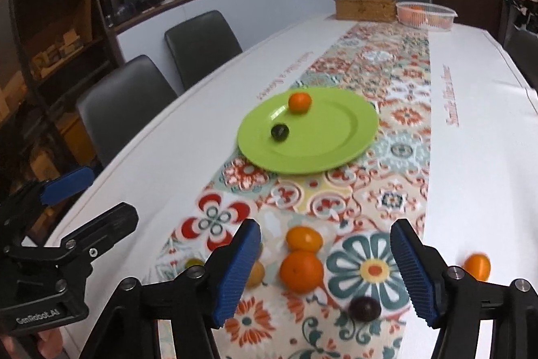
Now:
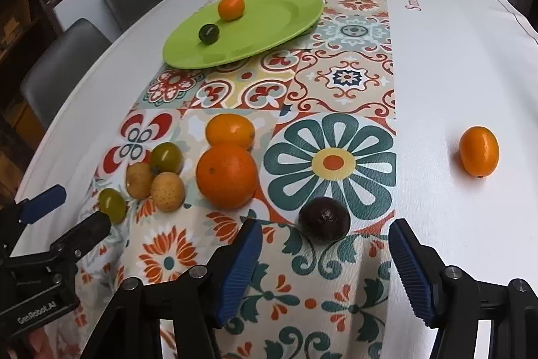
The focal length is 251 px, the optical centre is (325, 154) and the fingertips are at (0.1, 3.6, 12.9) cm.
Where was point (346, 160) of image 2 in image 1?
[383, 269]
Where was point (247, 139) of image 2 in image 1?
[317, 248]
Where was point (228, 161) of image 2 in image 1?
[305, 264]
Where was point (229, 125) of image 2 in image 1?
[305, 236]
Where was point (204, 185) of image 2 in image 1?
[287, 278]
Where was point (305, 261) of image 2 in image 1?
[348, 332]
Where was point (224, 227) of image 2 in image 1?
[294, 304]
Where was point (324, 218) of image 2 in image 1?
[365, 309]
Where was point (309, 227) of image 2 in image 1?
[354, 312]
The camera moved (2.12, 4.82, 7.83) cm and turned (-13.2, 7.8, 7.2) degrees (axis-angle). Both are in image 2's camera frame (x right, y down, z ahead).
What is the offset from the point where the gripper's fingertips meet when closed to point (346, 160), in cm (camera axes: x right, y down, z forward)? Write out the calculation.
Same point in image 1: (383, 269)
Lens distortion: too large to triangulate
Depth ~ 16.9 cm
Right of the camera = (x - centre x) * depth / focal length = (346 - 325) * 16.9 / 251 = 1.4 cm
Down from the camera = (y - centre y) * depth / focal length = (160 - 154) * 16.9 / 251 = 0.4 cm
From the fingertips = (right, down, depth) - fingertips = (1.4, 0.4, 16.9) - (0.1, 3.6, 12.9) = (1.3, -3.2, 4.0) cm
If I closed now, would that point be between the fingertips? no
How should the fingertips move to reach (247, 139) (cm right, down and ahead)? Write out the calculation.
Same point in image 1: (317, 248)
Lens distortion: too large to triangulate
Depth ~ 16.2 cm
Right of the camera ~ -5.2 cm
Down from the camera ~ -1.0 cm
From the fingertips = (right, down, depth) - fingertips = (-5.2, -1.0, 16.2) - (0.1, 3.6, 12.9) = (-5.3, -4.6, 3.3) cm
If I closed now, would that point be between the fingertips? no
